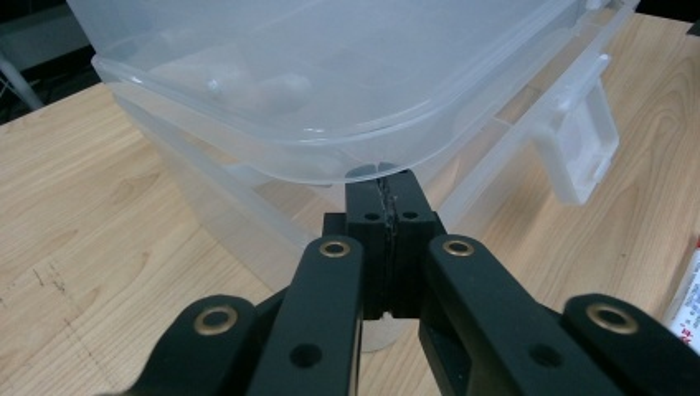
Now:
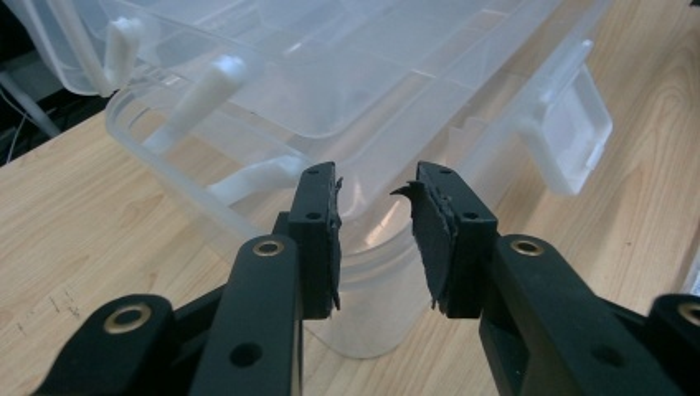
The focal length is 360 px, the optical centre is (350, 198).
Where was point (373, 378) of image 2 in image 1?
[370, 372]
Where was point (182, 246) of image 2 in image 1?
[177, 227]
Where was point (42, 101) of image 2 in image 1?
[27, 71]
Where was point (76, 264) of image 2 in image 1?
[64, 238]
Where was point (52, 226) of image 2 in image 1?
[38, 197]
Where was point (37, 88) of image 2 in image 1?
[23, 57]
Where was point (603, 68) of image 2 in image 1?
[604, 86]
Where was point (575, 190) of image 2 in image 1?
[582, 200]
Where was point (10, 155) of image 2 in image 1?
out of view
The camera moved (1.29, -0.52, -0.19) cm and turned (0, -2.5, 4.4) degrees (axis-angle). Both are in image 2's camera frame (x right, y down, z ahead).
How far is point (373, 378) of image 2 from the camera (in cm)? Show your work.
Same point in image 1: (370, 372)
Lens distortion: small
Without the rotation = (370, 372) rotated by (0, 2.5, -4.4) degrees = (399, 370)
Shift in x = 399 − 373 = 26 px
Pixels from centre = 399 − 350 = 49 px
Depth = (focal length × move right − pixels from centre × move ahead) ÷ shift = (360 × 1.29 − 49 × (-0.19)) ÷ 26 = (464.4 − (-9.31)) ÷ 26 = 473.71 ÷ 26 = 18.2 cm
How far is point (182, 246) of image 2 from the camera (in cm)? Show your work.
Same point in image 1: (177, 227)
Lens distortion: small
Without the rotation = (177, 227) rotated by (0, 2.5, -4.4) degrees = (199, 239)
Shift in x = 199 − 182 = 17 px
Pixels from centre = 199 − 350 = -151 px
Depth = (focal length × move right − pixels from centre × move ahead) ÷ shift = (360 × 1.29 − (-151) × (-0.19)) ÷ 17 = (464.4 − 28.69) ÷ 17 = 435.71 ÷ 17 = 25.6 cm
